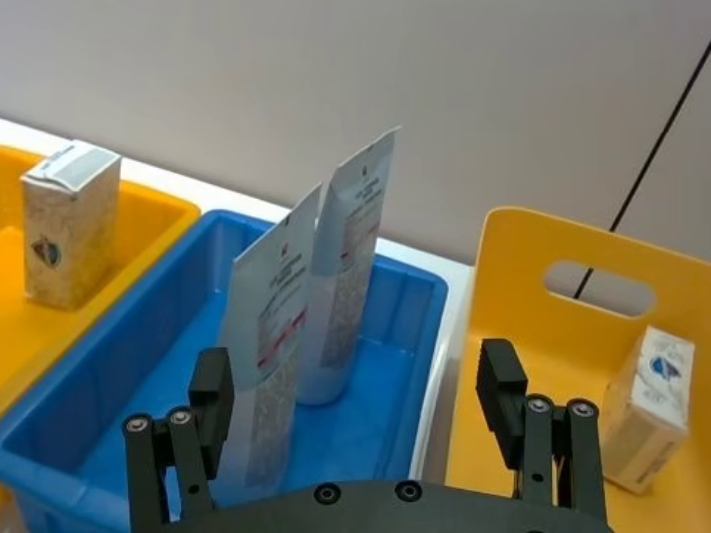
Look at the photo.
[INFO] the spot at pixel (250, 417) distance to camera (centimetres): 23.3
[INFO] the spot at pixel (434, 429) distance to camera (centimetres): 36.6
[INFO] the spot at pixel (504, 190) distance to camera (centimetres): 53.5
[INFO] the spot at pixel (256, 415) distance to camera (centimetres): 23.7
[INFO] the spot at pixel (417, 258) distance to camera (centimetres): 55.3
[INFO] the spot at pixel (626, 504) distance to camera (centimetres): 36.5
